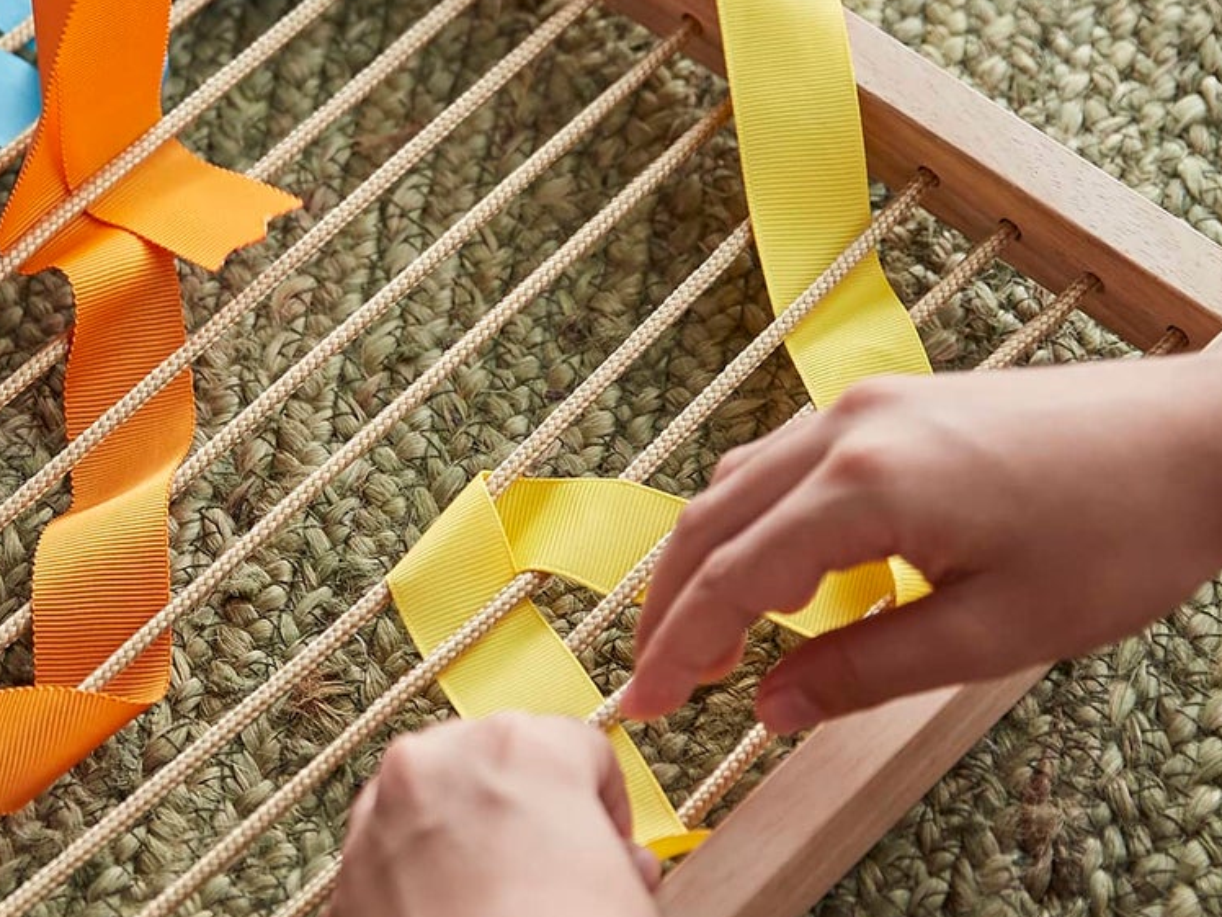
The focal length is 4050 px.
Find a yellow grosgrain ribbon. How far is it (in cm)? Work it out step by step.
Location: (531, 643)
Endpoints: (401, 563), (863, 615)
Size in pixels = sqrt((863 - 401)^2 + (615 - 563)^2) = 465 px
Physical size ≈ 9.3 cm
Distance from the camera = focal length * physical size / size in pixels = 4050 * 9.3 / 465 = 81.0 cm
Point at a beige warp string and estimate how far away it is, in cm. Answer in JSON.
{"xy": [322, 885], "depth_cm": 77.0}
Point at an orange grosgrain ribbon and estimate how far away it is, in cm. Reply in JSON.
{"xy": [124, 334], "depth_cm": 84.7}
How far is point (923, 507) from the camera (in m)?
0.706
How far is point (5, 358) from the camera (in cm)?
86.0
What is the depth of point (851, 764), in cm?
76.8
